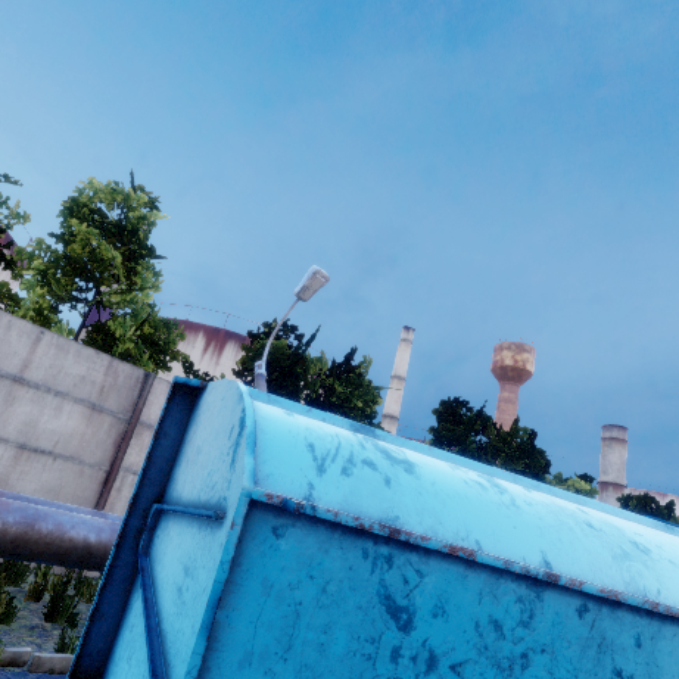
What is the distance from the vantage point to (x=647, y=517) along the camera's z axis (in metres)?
4.94

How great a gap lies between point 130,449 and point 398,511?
6.90m

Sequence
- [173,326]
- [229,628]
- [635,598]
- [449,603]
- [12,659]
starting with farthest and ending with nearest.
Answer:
[173,326], [12,659], [635,598], [449,603], [229,628]

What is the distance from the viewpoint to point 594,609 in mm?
3238

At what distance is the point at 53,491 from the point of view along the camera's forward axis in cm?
730

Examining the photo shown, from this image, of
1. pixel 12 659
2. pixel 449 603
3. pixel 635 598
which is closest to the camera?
pixel 449 603

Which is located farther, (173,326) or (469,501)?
(173,326)

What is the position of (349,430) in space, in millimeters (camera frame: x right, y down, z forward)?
(73, 791, 3994)

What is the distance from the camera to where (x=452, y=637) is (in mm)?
2866

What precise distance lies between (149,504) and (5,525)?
5.66 ft

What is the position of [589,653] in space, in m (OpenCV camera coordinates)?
(1.63, 2.08, 3.16)

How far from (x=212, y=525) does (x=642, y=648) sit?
3.04m

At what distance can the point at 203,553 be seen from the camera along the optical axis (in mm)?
2690

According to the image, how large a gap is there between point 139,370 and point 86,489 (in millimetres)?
2265

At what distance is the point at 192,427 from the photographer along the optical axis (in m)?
4.19

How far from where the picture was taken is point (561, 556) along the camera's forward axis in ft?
10.9

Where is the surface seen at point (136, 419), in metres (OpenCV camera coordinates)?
(-3.76, 1.49, 8.31)

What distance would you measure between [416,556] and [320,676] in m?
0.87

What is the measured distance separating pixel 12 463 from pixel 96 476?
1.33 m

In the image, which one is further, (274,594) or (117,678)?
(117,678)

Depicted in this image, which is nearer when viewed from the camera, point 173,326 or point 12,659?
point 12,659

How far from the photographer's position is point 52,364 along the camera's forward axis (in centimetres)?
746

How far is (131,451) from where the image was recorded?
8.34 metres
